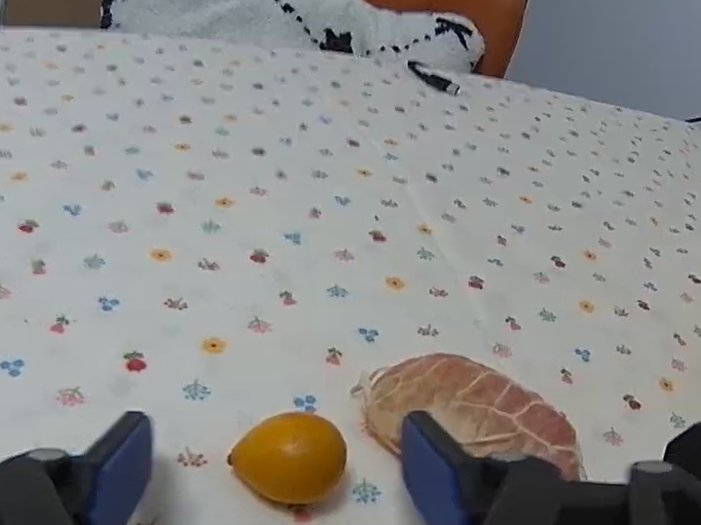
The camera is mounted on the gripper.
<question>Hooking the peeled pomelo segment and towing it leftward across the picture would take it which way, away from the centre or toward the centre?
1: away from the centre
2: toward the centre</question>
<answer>2</answer>
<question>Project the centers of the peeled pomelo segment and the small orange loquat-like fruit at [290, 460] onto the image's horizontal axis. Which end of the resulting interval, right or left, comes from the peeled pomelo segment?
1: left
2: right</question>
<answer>2</answer>
